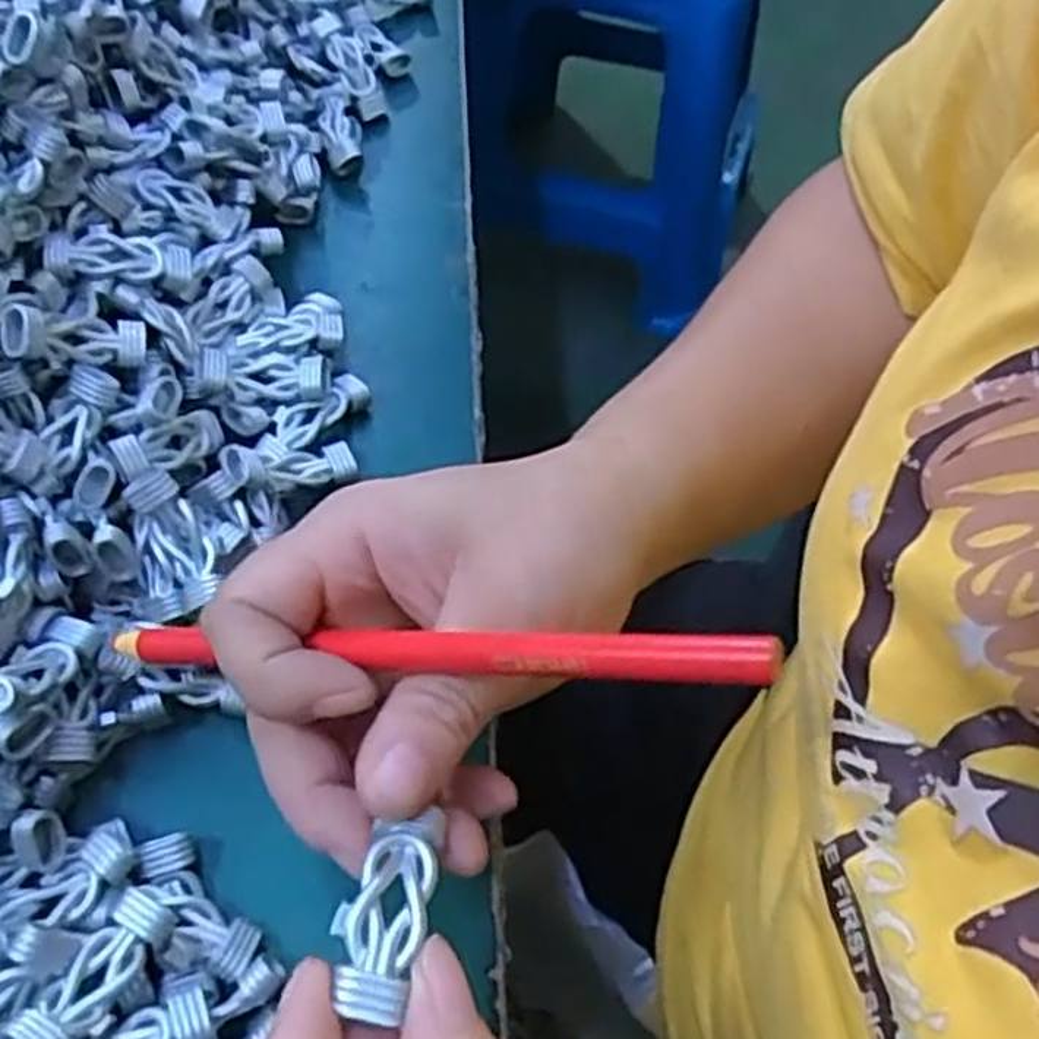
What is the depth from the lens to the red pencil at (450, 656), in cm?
22.3
